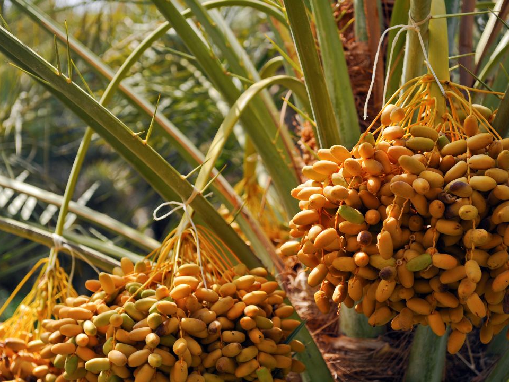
How wide do my fingers need to spread to hold the white twine knot at (396, 38)?
Options: 198 millimeters | 94 millimeters
94 millimeters
Distance of the white twine knot at (396, 38) from the lens?
Options: 1002 millimeters | 1671 millimeters
1002 millimeters
